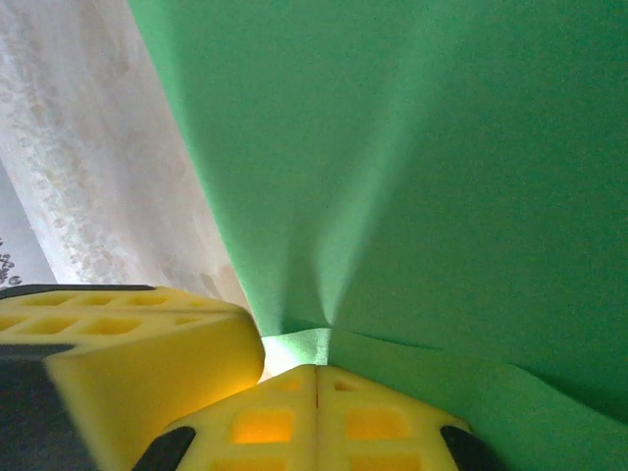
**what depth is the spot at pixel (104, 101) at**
13.4 centimeters

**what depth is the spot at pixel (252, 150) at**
8.1 centimeters

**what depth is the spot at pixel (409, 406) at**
7.0 centimeters

